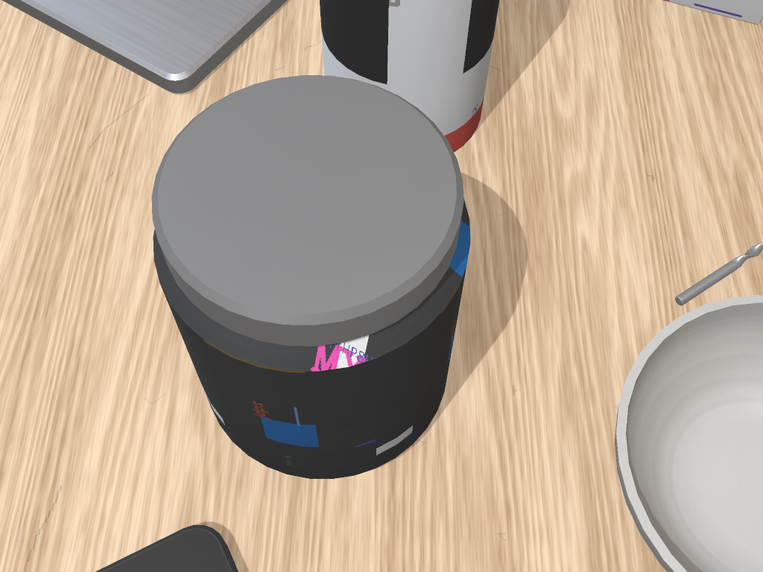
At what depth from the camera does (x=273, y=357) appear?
0.711 feet

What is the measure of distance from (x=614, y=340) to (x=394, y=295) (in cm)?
14.7

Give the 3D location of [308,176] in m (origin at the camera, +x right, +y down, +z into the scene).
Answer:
(-0.019, -0.029, 0.224)

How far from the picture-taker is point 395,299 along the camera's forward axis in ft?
0.679

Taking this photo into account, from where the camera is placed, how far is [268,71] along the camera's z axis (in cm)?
39.5

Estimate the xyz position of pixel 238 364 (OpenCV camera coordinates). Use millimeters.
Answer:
(-37, 20, 222)

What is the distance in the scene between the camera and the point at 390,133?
23.1 centimetres

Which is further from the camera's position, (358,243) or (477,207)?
(477,207)

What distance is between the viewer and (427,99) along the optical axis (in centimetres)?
33.4

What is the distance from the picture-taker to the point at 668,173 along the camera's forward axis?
0.366 metres

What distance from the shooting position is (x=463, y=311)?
33.1cm

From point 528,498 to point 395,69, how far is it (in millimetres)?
162

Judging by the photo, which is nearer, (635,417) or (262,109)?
(262,109)

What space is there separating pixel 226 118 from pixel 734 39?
0.282m

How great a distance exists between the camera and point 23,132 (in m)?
0.375

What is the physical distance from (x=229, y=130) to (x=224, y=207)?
25 mm

